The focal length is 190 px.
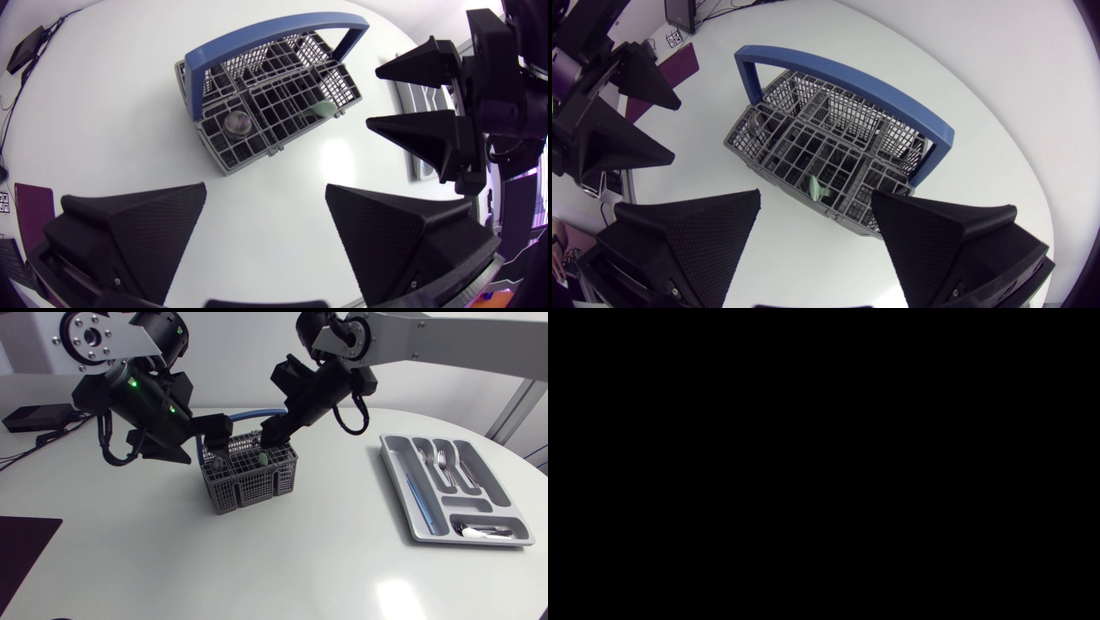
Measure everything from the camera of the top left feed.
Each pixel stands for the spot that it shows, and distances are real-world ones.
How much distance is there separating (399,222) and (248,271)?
0.996 ft

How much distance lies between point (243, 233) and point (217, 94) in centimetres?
21.7

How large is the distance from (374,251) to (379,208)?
0.060 ft

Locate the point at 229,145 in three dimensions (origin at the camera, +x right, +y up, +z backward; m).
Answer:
(-0.037, -0.006, -0.193)

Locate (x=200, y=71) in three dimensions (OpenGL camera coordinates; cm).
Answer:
(-4.4, 4.7, -12.2)

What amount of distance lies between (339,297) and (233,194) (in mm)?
319

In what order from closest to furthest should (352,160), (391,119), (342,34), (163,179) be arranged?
(391,119), (163,179), (352,160), (342,34)

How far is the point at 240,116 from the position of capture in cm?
18.5

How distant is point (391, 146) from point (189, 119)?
0.444 m

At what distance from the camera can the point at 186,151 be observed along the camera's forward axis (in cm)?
29.7

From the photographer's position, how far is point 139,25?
0.334 m

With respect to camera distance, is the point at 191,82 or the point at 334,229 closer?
the point at 191,82

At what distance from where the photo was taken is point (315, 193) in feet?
1.078

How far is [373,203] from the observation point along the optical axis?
2.41 inches

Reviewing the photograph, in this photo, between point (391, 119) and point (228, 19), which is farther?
point (228, 19)

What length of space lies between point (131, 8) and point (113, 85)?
263mm

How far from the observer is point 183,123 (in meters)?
0.307

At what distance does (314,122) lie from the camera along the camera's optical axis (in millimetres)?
223

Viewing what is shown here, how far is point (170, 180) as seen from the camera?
0.917 feet

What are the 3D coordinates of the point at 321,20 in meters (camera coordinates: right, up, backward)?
(0.047, 0.101, -0.138)

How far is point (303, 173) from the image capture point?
332 mm

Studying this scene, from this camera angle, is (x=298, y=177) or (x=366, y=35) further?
(x=366, y=35)

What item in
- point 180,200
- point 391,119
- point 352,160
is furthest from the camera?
point 352,160
